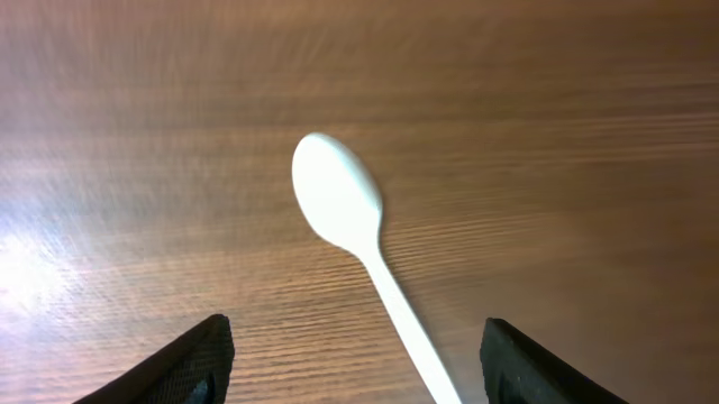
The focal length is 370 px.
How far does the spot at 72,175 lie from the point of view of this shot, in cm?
17.8 centimetres
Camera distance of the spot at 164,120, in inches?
7.3 inches
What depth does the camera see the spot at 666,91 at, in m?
0.211 metres
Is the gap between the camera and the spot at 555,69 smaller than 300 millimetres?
yep
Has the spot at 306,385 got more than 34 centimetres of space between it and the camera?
nope
